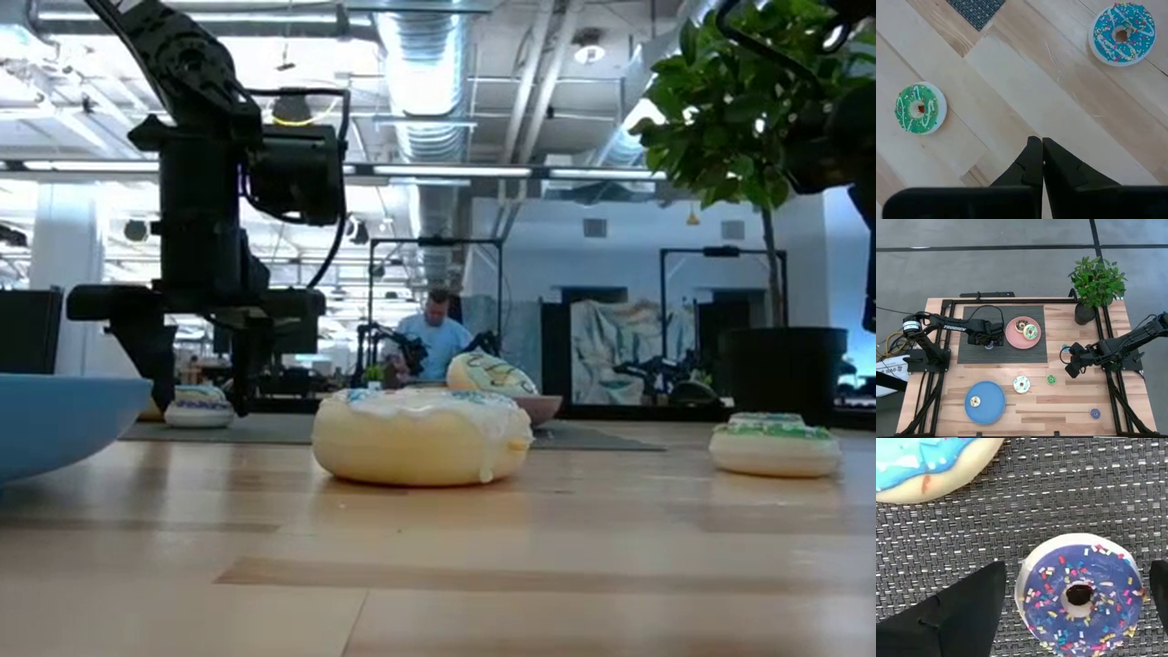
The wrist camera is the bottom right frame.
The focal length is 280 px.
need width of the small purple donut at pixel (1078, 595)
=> approx. 4.5 cm
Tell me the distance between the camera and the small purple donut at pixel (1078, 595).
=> approx. 10.3 cm
